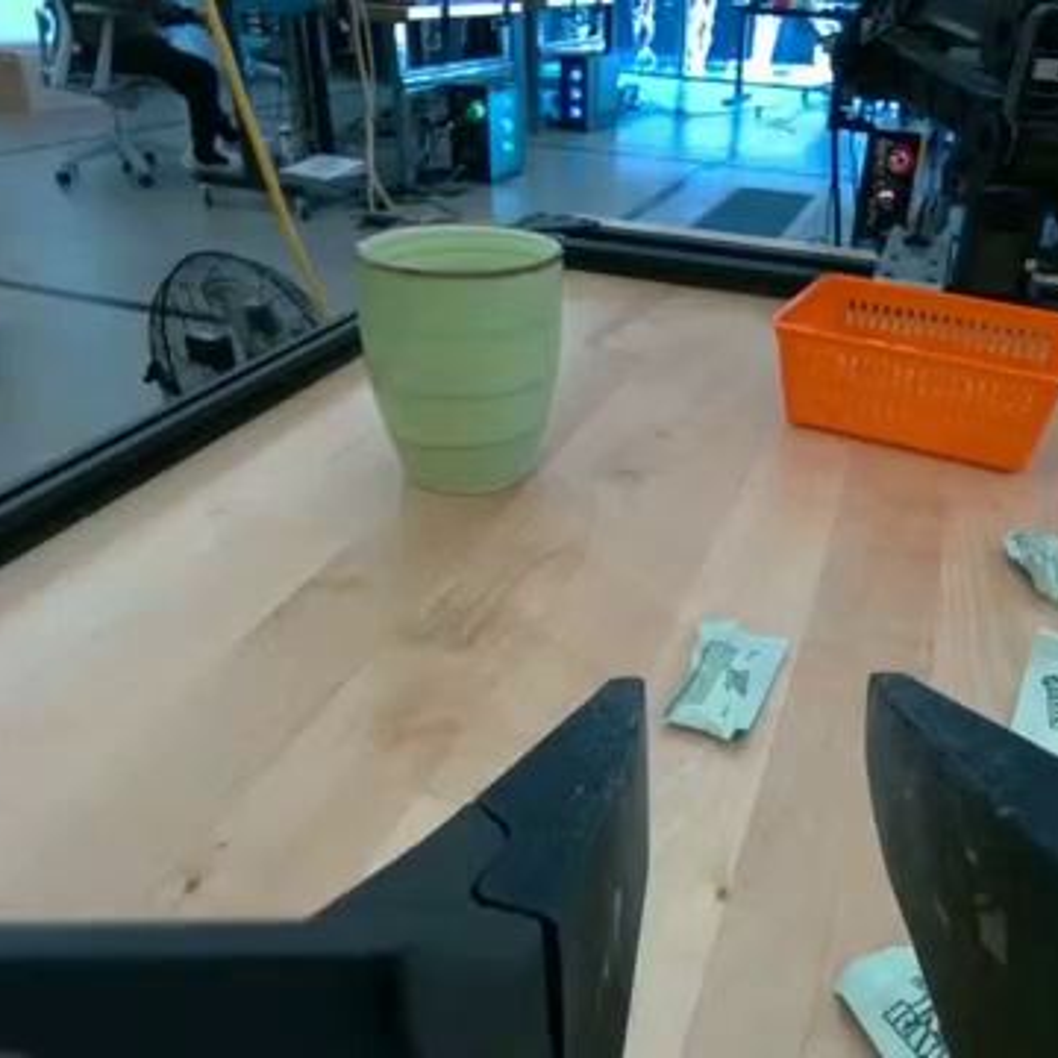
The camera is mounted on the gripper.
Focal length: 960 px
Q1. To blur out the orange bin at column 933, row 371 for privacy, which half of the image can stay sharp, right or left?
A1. left

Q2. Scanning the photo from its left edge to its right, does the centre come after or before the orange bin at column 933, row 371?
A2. before

